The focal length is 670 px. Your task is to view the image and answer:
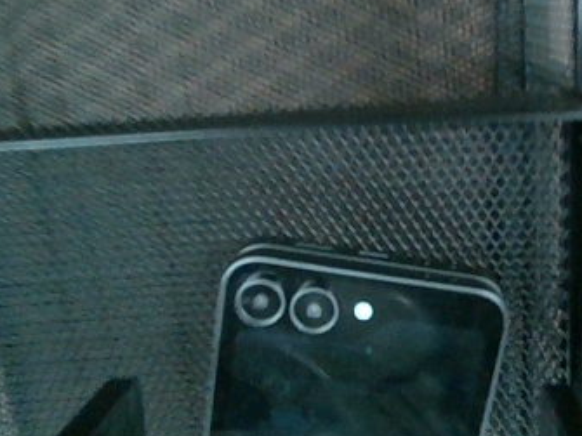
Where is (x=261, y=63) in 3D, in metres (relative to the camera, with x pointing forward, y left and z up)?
(0.288, 0.012, 0.066)

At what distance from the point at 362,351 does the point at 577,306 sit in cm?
5.9

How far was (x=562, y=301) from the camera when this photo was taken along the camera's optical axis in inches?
7.02

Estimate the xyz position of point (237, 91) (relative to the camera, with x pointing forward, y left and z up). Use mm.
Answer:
(293, 23, 55)

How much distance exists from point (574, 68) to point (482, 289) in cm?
6.2

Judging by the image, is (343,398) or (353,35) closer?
(343,398)

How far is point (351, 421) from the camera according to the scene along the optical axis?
190 millimetres

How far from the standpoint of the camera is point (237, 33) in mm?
285

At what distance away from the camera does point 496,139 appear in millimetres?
264

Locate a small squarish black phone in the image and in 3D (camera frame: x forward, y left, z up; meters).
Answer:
[355, 422], at (0.190, -0.018, -0.056)

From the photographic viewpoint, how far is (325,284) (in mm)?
178

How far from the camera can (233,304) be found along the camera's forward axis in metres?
0.181

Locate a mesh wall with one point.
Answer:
[216, 141]

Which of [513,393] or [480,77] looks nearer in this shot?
[513,393]

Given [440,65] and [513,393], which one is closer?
[513,393]

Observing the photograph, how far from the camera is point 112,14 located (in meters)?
0.288

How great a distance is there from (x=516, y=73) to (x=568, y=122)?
0.123 m

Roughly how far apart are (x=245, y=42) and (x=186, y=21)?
2.6cm

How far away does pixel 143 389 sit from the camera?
339mm
